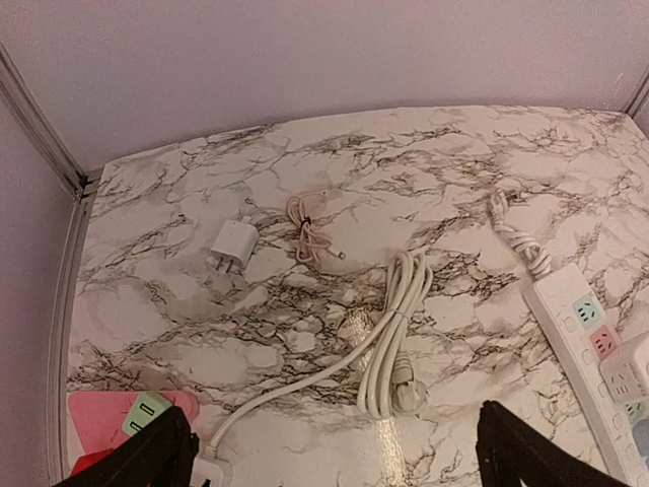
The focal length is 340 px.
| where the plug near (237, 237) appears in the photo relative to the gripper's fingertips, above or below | above |
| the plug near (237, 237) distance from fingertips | 297 mm |
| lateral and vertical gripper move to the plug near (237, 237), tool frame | left by 103 mm, then down by 52 mm |
